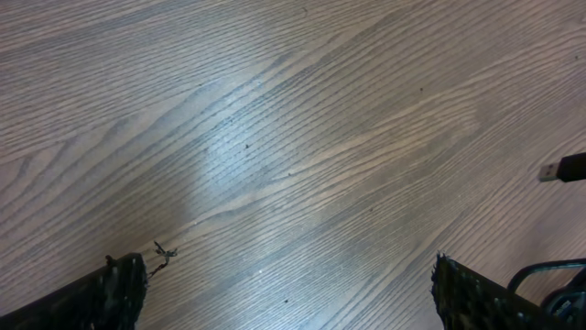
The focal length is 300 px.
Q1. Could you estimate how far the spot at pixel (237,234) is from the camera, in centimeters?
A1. ~31.7 cm.

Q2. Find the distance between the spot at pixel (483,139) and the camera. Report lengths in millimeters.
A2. ~423 mm.

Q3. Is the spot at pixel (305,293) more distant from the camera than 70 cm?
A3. No.

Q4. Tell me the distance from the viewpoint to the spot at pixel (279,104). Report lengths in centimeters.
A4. ~33.3 cm.

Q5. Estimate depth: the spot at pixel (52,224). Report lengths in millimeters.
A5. ~268 mm.

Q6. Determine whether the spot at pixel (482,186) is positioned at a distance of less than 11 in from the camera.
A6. No.

